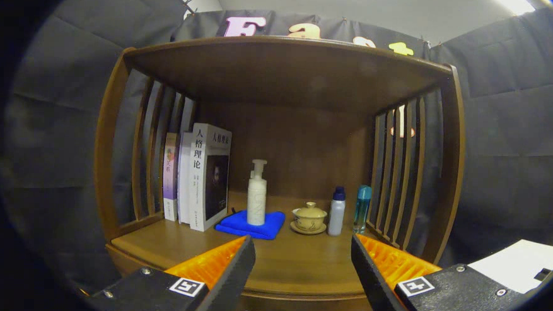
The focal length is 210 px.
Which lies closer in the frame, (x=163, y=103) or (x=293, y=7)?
(x=163, y=103)

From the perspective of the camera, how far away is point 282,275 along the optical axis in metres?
0.272

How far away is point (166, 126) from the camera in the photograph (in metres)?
0.434

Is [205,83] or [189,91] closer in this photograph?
[205,83]

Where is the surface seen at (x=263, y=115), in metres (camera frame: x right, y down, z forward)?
(-0.039, -0.128, 0.572)

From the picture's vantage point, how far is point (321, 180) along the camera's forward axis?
1.832 ft

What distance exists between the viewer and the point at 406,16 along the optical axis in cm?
138.8

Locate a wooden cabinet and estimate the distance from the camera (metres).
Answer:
[447, 168], 0.226 metres

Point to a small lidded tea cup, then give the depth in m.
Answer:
[310, 217], 0.433 m

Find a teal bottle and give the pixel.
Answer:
[361,206]

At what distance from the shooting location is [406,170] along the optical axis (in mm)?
340

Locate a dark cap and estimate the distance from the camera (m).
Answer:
(339, 192), 0.446 m

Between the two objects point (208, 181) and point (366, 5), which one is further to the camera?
point (366, 5)

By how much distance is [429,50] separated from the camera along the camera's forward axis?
3.291 ft

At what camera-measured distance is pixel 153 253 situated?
0.273 metres

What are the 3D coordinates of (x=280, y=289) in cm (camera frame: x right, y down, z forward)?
(-0.1, 21.8, 23.3)

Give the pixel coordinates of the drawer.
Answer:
[308, 310]

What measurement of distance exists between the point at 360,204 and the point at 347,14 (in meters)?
2.174

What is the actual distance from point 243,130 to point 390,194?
42.5 centimetres

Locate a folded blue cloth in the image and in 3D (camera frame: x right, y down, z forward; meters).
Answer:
[244,228], at (-0.073, 0.185, 0.428)

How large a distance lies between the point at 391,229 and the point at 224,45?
488 millimetres

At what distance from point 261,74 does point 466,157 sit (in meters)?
1.095

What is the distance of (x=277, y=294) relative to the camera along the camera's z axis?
226 millimetres
